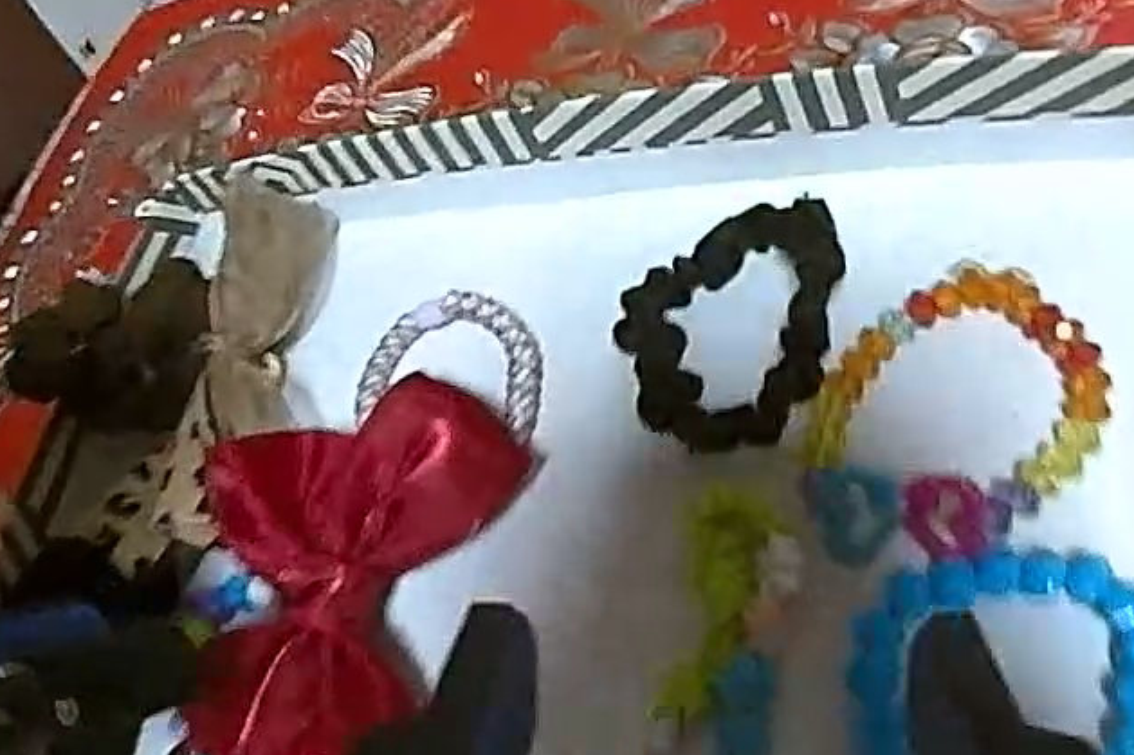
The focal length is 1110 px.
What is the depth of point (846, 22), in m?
0.326
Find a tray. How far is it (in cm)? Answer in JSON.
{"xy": [1095, 173], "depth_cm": 25.9}
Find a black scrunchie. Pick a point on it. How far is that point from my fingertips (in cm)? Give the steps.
Where the fingertips would meet: pixel (719, 656), depth ≈ 12.9 cm
Black scrunchie: pixel (804, 231), depth ≈ 26.5 cm
Forward = object depth - fingertip depth = 26.5 - 12.9 = 13.6 cm
Right of the fingertips ≈ 2.2 cm
Down from the fingertips ≈ -6.6 cm
Distance = sqrt(forward^2 + right^2 + down^2) = sqrt(13.6^2 + 2.2^2 + (-6.6)^2) = 15.3 cm
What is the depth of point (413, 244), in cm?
33.2
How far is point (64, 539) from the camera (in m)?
0.289
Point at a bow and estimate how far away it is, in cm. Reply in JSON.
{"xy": [332, 516], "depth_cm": 25.3}
